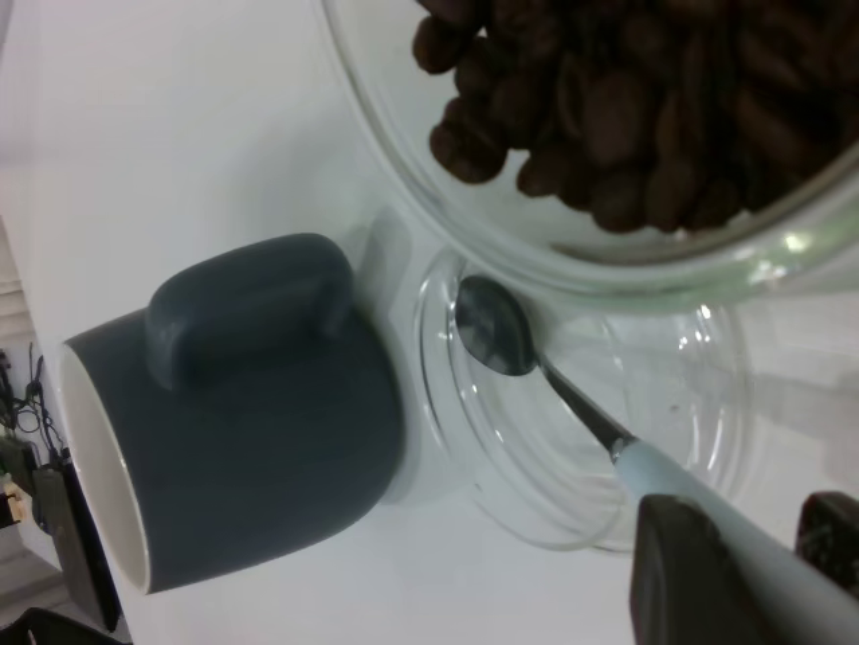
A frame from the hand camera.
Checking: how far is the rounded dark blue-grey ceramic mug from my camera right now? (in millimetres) About 231 millimeters
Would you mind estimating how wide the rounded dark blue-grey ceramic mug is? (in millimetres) About 113 millimeters
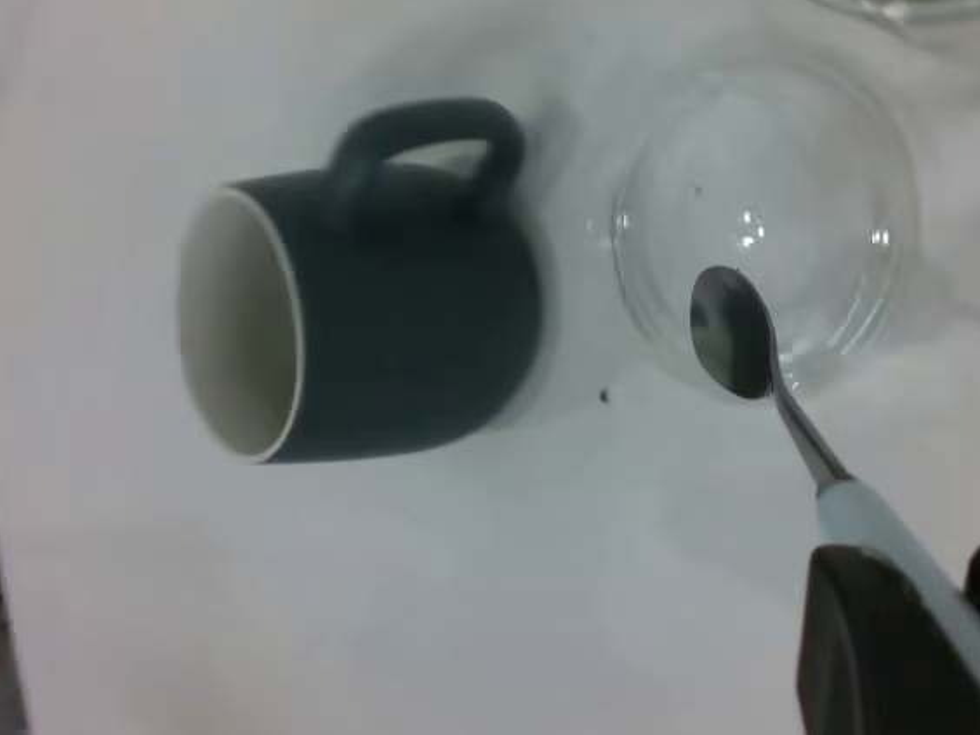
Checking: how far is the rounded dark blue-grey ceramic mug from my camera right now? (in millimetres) About 289 millimeters
